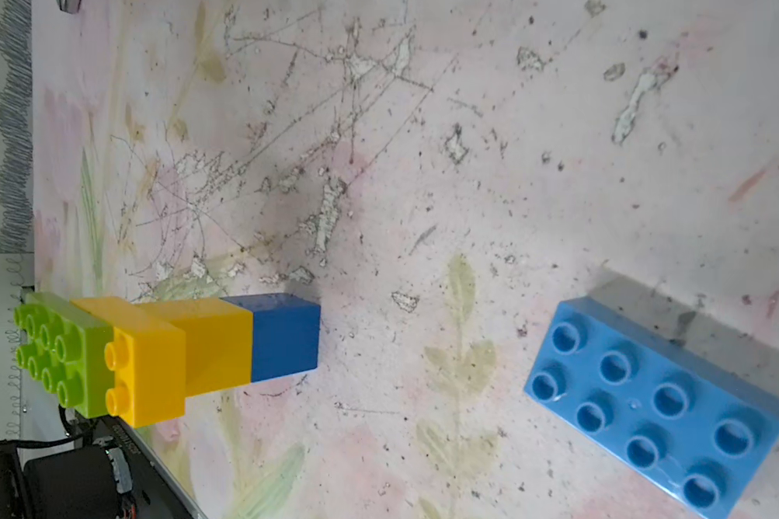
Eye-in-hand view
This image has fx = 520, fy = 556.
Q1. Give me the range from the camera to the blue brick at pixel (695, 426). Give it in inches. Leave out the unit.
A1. 5.4

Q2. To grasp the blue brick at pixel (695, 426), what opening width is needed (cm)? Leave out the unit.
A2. 3.3

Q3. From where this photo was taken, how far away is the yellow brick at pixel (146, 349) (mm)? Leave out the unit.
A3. 186

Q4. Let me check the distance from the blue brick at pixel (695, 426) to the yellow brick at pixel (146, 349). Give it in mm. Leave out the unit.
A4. 177

